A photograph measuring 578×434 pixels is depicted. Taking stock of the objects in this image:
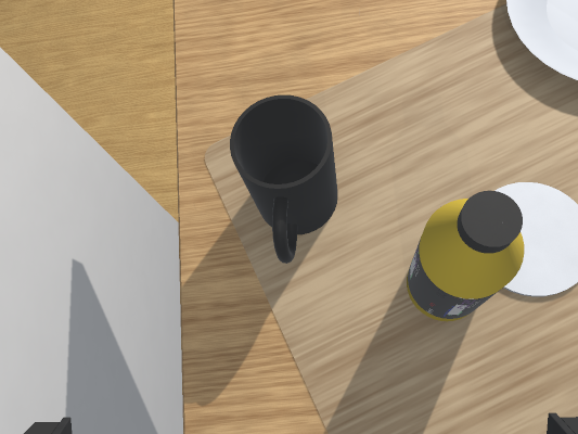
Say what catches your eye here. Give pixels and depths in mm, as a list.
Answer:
- mug [283, 156]: 479 mm
- coaster [550, 240]: 443 mm
- bottle [465, 255]: 306 mm

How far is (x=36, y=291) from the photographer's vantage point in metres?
0.664

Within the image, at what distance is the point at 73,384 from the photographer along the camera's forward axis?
2.384ft

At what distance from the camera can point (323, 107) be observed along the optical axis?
507 millimetres

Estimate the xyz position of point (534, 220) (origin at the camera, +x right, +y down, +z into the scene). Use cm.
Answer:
(19.5, 0.3, 45.0)

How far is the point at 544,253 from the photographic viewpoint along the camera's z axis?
441mm

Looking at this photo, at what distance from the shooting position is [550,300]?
0.434 meters

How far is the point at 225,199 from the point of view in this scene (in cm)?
49.1

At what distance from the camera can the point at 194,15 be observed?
0.556 metres

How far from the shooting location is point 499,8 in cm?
51.7

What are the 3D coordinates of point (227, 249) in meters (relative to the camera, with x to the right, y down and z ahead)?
(-0.052, 0.027, 0.477)

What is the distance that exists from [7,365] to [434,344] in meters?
0.440
